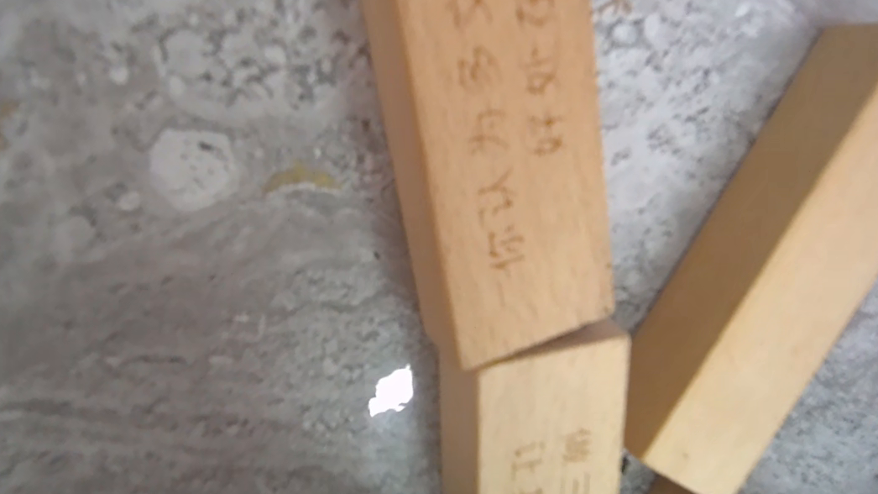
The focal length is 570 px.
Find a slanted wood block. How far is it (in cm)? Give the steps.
Position in the image: (864, 132)
Edge pixels: (716, 203), (864, 296)
Size in pixels = √((864 − 716)² + (296 − 203)²) = 175 px
Real size ≈ 2.8 cm
Depth = focal length × real size ÷ size in pixels = 570 × 2.8 ÷ 175 = 9.1 cm
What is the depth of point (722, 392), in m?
0.09
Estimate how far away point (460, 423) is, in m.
0.08
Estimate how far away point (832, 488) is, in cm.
13.1
